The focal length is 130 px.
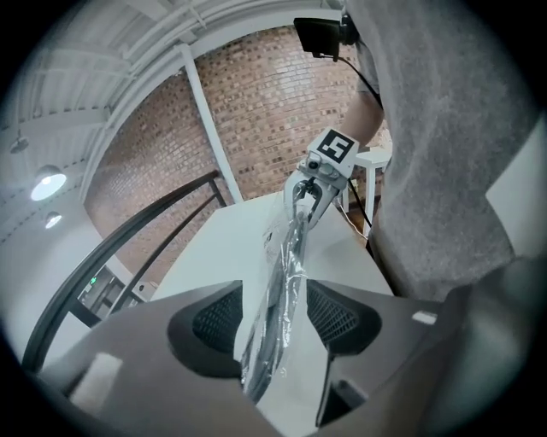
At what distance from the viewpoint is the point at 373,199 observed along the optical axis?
912mm

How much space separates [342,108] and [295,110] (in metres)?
0.505

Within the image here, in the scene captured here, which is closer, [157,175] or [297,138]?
[297,138]

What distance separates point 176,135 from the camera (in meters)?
1.171

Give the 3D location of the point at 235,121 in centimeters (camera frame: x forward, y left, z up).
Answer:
(113.1, 38.7, 100.4)

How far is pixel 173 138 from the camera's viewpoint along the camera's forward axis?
1.186 m

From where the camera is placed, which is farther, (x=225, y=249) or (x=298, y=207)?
(x=225, y=249)

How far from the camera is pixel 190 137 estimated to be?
1199mm

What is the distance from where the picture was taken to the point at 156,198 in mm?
1600

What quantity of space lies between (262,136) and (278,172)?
422mm

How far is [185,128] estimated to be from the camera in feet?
3.740

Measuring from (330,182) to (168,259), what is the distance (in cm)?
335.9

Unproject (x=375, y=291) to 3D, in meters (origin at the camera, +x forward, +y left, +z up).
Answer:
(0.159, -0.167, -0.120)

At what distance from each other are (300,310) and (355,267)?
12.8cm

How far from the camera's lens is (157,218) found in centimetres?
179.6

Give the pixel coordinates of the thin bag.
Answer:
[286, 265]

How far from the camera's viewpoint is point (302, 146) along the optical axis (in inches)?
49.08

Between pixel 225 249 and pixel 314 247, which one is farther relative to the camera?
pixel 225 249
